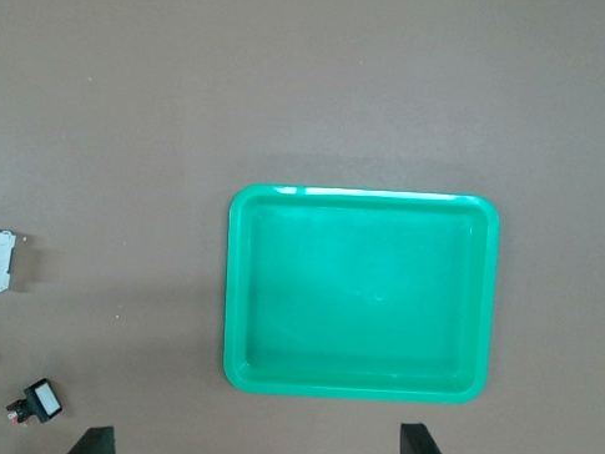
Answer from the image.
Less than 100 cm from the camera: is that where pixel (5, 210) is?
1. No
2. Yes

2

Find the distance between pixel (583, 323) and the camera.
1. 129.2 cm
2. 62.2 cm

2

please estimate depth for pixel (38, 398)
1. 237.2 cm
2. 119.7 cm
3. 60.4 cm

3

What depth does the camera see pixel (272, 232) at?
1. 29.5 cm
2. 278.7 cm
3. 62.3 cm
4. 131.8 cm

3

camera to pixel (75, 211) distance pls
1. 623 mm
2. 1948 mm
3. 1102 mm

1

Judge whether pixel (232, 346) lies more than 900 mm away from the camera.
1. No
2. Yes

1

